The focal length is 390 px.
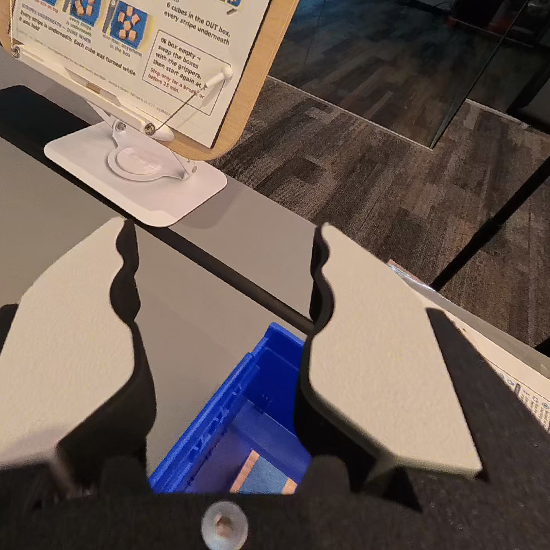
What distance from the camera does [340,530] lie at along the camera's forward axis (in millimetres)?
52

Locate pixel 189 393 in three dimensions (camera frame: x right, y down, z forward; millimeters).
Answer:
(-80, 106, 351)

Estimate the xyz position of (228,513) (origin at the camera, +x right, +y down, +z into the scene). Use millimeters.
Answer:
(-7, 31, 52)

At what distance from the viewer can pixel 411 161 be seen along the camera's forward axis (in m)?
2.454

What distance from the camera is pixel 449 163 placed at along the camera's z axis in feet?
8.429

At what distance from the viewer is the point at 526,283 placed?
1.906 metres

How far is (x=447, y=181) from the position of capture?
7.833 feet

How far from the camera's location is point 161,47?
344 millimetres

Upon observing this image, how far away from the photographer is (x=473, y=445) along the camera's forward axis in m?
0.068

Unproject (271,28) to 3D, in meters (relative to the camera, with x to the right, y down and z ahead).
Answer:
(-0.005, -0.204, 0.315)

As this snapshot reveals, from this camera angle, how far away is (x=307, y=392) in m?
0.073

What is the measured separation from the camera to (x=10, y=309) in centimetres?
8.0
